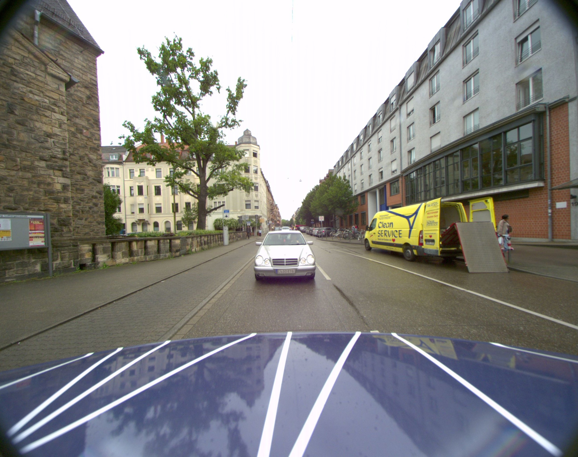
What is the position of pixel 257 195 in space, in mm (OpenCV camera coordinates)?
(-6742, -7222, 41770)

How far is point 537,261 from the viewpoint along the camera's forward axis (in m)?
7.56

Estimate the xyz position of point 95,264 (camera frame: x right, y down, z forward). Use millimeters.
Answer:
(-7268, 1259, 7576)

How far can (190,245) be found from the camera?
1211 centimetres

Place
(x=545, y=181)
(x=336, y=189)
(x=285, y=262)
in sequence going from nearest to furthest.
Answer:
1. (x=285, y=262)
2. (x=545, y=181)
3. (x=336, y=189)

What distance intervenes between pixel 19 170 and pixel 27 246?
2301 millimetres

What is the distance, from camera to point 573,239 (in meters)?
10.0

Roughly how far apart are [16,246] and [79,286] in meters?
2.10

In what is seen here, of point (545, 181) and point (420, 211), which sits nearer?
point (420, 211)

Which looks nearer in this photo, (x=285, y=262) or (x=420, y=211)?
(x=285, y=262)

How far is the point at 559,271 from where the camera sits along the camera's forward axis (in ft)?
20.6

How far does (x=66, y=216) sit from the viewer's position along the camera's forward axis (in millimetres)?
6920

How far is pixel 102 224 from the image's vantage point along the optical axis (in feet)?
34.0

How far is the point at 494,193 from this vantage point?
1309 centimetres

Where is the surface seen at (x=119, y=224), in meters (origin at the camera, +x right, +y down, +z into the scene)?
(-12.51, -0.45, 14.91)

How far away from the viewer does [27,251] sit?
5.99 meters

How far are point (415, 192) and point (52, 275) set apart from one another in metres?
25.9

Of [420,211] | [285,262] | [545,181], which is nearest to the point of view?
[285,262]

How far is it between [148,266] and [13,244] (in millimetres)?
3712

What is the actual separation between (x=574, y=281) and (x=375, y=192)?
103 ft

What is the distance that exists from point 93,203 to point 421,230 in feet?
49.7

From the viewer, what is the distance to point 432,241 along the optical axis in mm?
7249

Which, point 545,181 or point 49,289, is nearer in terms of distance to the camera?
point 49,289
